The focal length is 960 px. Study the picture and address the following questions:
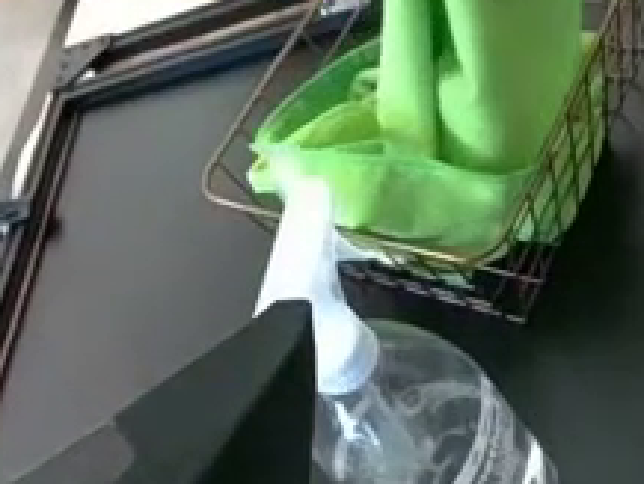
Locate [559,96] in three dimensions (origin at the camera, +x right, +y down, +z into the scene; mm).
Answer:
(139, -85, 547)

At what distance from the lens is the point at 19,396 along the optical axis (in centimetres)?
78.6

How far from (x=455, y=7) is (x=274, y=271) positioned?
20.7 cm

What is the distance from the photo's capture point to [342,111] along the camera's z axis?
1.880 ft

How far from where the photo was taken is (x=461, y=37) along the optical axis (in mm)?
512

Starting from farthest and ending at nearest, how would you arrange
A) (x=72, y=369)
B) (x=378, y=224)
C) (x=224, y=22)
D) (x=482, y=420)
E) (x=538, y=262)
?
(x=224, y=22) > (x=72, y=369) > (x=538, y=262) > (x=378, y=224) > (x=482, y=420)

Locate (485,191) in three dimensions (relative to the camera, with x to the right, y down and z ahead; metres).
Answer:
(0.093, -0.029, 0.541)

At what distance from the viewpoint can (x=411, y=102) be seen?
536 millimetres

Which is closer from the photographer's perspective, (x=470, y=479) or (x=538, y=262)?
(x=470, y=479)

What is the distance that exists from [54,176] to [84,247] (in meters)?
0.103

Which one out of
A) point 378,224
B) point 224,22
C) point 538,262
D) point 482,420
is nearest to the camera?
point 482,420

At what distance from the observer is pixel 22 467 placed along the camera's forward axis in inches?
29.20

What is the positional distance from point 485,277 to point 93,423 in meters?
0.313

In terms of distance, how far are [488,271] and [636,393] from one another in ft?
0.420

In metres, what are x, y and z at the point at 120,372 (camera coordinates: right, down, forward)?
(-0.150, 0.097, 0.750)

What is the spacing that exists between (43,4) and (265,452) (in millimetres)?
3175

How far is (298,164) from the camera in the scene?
553 millimetres

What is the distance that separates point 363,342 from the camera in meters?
0.388

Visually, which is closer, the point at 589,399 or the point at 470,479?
the point at 470,479

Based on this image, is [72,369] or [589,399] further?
[72,369]

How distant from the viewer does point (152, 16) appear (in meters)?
0.979

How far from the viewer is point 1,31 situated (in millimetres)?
3070

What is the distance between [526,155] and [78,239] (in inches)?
17.94
